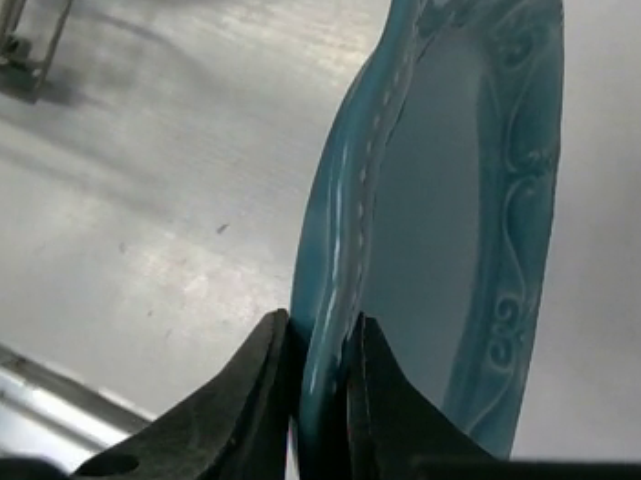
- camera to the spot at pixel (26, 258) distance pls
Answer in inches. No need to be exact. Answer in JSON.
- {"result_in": 16}
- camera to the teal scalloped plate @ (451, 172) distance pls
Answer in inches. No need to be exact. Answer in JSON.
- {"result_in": 8}
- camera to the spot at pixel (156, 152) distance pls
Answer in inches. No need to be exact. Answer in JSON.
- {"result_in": 15}
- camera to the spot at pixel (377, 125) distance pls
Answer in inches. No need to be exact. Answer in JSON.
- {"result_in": 5}
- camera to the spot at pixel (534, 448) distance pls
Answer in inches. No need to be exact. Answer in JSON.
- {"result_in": 14}
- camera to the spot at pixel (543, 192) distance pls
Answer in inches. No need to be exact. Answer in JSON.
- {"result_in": 9}
